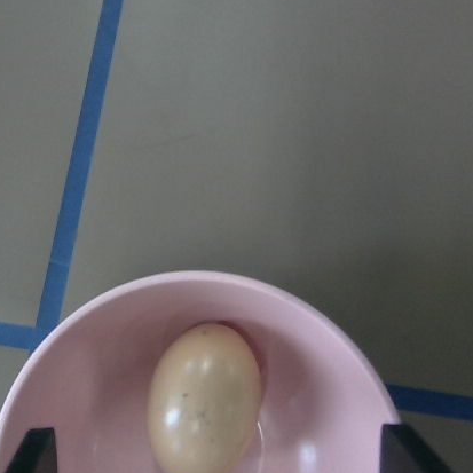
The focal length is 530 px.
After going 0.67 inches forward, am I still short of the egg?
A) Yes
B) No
A
